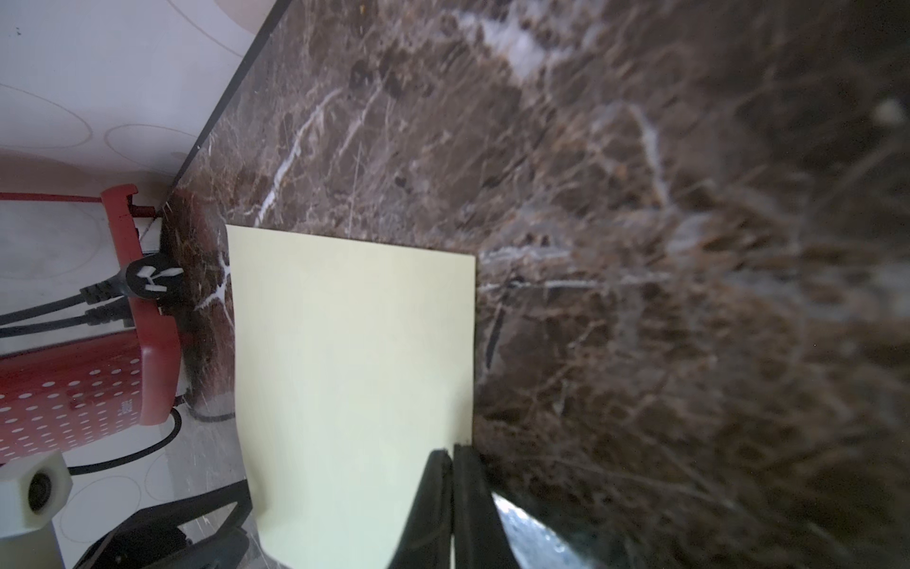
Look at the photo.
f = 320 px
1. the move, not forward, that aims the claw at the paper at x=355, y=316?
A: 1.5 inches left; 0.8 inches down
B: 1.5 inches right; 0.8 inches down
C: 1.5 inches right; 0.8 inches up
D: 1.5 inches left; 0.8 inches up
D: 1.5 inches left; 0.8 inches up
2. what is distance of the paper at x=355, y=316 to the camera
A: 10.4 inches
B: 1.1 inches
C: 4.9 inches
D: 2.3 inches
C: 4.9 inches
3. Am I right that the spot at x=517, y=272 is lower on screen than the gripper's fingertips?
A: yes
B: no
B: no
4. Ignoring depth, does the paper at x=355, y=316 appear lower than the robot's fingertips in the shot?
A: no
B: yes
A: no
